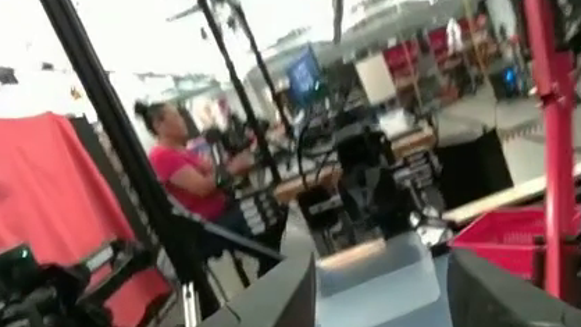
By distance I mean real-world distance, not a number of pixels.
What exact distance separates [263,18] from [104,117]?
3219mm

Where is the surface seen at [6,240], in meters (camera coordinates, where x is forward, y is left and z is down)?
(1.602, 0.939, 0.259)

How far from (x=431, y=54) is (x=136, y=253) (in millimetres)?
3299

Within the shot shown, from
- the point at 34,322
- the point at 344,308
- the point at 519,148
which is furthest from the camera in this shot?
the point at 519,148

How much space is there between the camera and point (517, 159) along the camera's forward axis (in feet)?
9.857

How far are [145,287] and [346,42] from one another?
109.73 inches

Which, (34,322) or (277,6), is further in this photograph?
(277,6)

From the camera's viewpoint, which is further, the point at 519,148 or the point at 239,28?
the point at 239,28

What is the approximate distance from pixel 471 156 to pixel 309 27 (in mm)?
1792

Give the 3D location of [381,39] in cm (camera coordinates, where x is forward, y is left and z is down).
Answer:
(386.3, -78.2, -104.9)

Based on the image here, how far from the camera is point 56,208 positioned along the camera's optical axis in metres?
1.855

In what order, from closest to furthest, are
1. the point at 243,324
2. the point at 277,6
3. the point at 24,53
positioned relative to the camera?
the point at 243,324 < the point at 24,53 < the point at 277,6

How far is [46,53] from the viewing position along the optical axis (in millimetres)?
3140

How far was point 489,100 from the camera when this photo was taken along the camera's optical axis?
3.951 meters

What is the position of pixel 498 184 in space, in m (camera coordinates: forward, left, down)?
(2.705, -1.304, 0.128)

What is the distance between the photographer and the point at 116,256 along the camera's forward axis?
128.7 centimetres

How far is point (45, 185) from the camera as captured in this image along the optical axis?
1864 mm

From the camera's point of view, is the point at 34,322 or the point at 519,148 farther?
the point at 519,148

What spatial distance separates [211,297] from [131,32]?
3233 millimetres

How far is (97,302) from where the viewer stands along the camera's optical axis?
3.421ft

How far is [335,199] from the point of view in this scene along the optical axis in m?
0.612

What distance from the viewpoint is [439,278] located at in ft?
2.104

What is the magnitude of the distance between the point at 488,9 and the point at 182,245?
393.2cm
